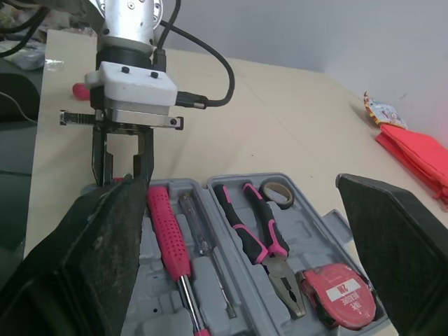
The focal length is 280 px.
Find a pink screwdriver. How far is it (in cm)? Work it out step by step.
Position in the image: (169, 234)
Edge pixels: (165, 265), (188, 258)
Size in pixels = √((188 − 165)² + (265 − 258)²) = 24 px
Physical size ≈ 2.0 cm
Depth = focal length × physical size / size in pixels = 280 × 2.0 / 24 = 23.3 cm
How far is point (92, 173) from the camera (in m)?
0.30
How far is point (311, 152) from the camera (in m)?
0.48
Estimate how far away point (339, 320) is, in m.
0.22
